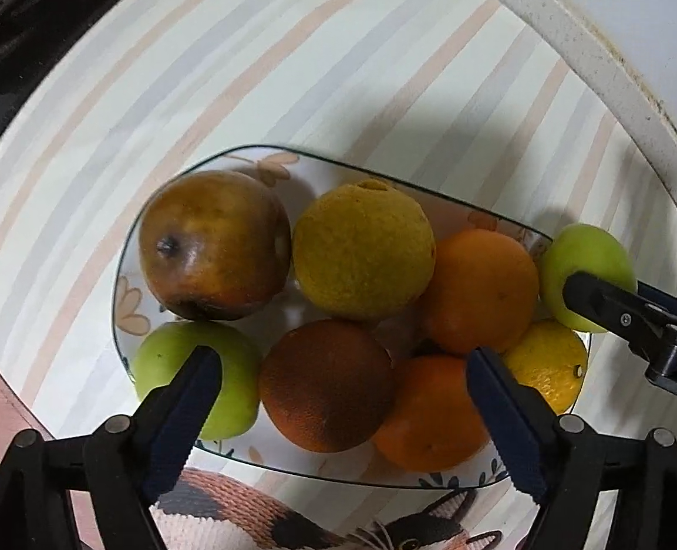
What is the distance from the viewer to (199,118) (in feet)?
0.612

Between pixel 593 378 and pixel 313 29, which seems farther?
pixel 593 378

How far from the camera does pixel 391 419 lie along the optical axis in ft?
0.490

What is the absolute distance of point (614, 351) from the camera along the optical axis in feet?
0.741

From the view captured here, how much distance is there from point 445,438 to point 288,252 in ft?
0.348

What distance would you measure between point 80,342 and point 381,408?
7.02 inches

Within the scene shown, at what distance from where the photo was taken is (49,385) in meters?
0.172

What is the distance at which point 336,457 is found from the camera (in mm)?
176

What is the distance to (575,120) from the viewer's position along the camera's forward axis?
22.2 cm

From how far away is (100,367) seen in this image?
7.00 inches

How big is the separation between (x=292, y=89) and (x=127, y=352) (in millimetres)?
174

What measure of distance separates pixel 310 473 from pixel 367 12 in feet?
0.943

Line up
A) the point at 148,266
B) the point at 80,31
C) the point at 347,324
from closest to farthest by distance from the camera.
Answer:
the point at 148,266, the point at 347,324, the point at 80,31

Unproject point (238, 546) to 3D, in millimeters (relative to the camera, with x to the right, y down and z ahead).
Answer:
(-68, 186, 187)

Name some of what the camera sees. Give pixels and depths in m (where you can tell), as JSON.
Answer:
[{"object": "flowered plate", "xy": [246, 163]}, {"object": "yellow citrus", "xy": [363, 251], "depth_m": 0.130}, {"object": "green apple", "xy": [228, 380]}, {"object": "lemon", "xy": [548, 371], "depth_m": 0.150}, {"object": "brown apple", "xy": [214, 245], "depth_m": 0.117}, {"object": "striped mat", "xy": [281, 46], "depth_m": 0.193}]

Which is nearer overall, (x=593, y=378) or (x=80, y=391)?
(x=80, y=391)

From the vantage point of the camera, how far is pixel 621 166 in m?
0.229

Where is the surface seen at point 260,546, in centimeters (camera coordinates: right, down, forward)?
(-5.3, 18.5, 18.9)
